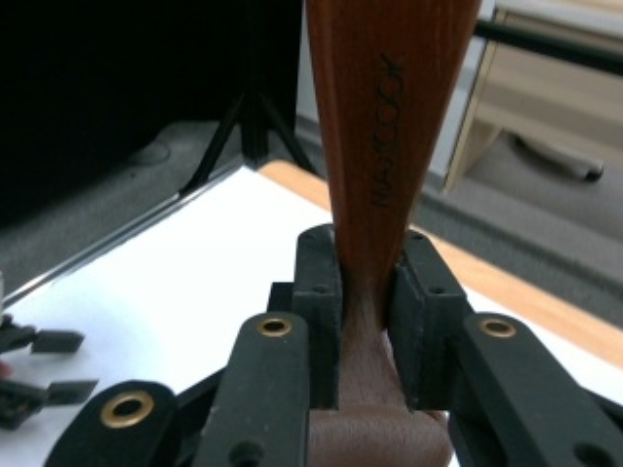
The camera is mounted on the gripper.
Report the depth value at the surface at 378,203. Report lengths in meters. 0.08
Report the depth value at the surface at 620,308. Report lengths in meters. 1.32
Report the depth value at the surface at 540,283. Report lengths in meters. 1.39
